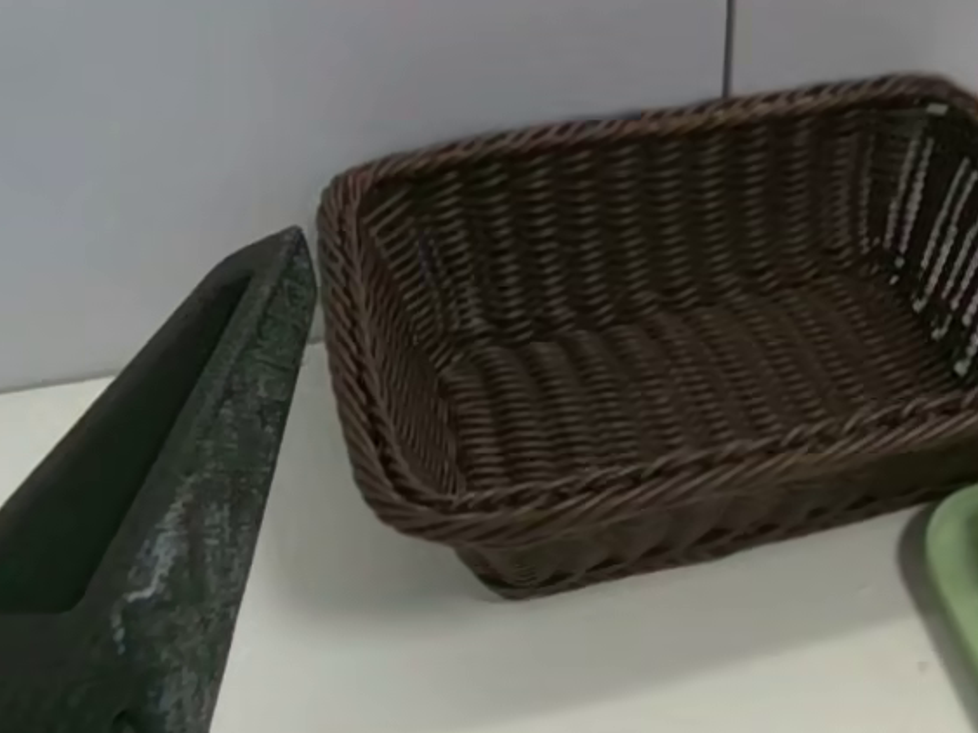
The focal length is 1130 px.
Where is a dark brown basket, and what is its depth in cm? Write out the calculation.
Position in the image: (714, 323)
Edge pixels: (688, 108), (780, 538)
Span in the image = sqrt((780 - 688)^2 + (538 - 108)^2) = 440 px
True span: about 18.8 cm
Distance from the camera = focal length * true span / span in the image = 1130 * 18.8 / 440 = 48.3 cm
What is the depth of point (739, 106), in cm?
49.8
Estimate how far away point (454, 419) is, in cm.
48.8
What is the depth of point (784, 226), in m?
0.535
